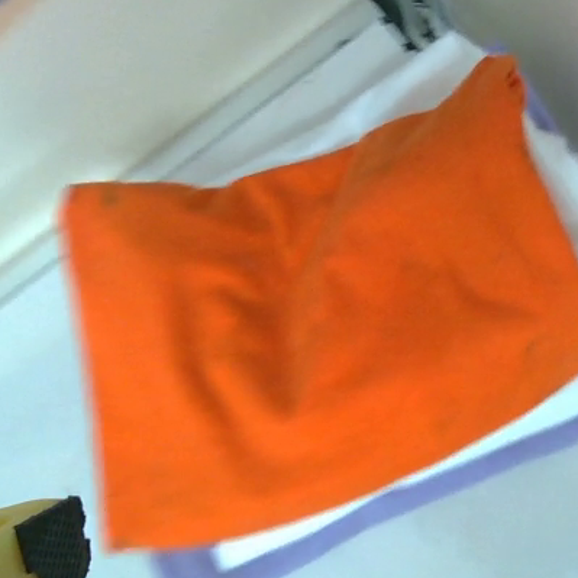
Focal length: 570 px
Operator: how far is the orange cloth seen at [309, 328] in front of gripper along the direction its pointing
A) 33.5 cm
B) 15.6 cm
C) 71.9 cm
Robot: B
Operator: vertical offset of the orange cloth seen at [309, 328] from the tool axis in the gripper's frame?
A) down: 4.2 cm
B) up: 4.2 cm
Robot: A
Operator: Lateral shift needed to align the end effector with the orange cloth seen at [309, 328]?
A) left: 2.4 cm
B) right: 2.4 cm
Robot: A
